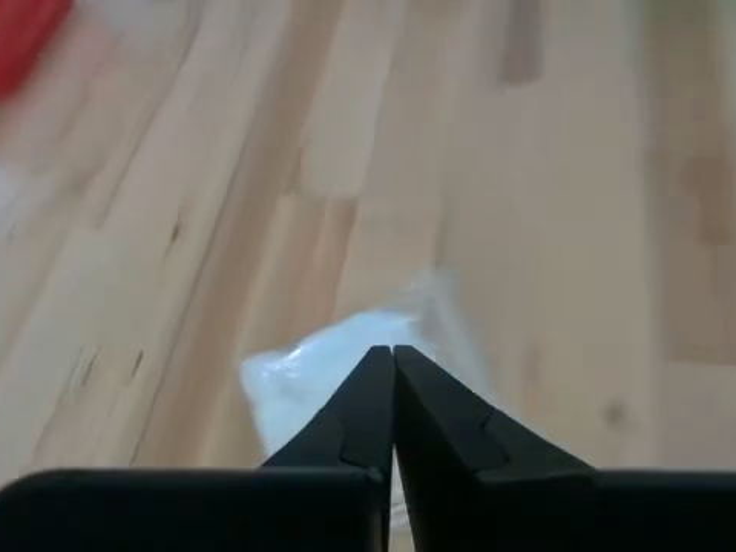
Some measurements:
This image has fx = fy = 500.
* **the spot at (557, 223) distance from lens (inches):** 9.1
* **the spot at (272, 59) camera distance (inches):** 13.0
* **the spot at (126, 232) vs the spot at (551, 186) closest:** spot at (551, 186)
* **camera-to-spot at (296, 416) distance (inches):** 8.4
* **camera depth of the spot at (672, 63) (inches):** 10.3
* **the spot at (89, 353) distance to camera (inches):** 9.8
* **direct distance the spot at (296, 416)–the spot at (557, 223) (inches):** 5.8
